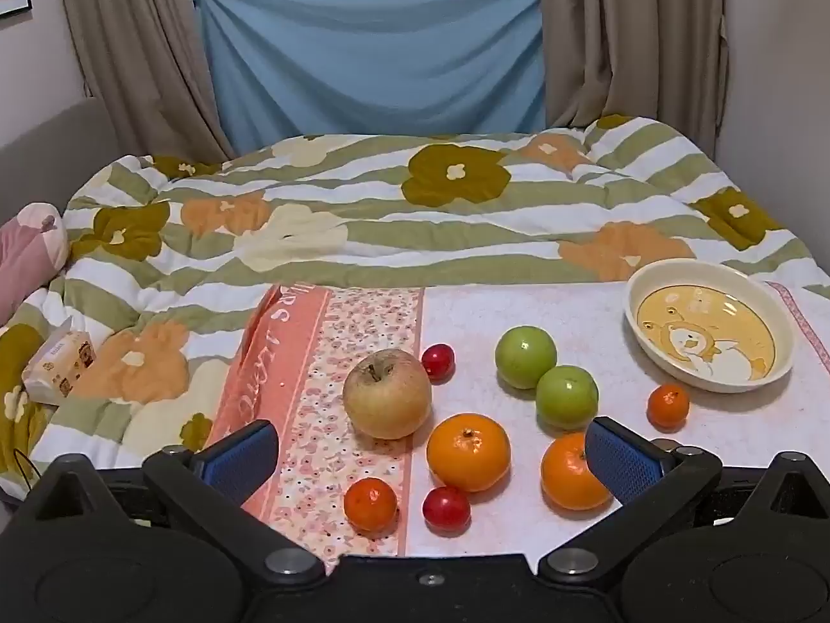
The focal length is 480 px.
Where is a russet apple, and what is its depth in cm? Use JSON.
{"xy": [387, 391], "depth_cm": 35.8}
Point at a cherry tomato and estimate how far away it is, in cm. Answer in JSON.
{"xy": [669, 403], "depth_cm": 36.2}
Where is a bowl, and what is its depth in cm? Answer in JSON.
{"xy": [715, 328], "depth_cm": 45.3}
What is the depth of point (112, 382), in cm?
69.3
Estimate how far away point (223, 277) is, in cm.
94.4
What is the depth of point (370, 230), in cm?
98.9
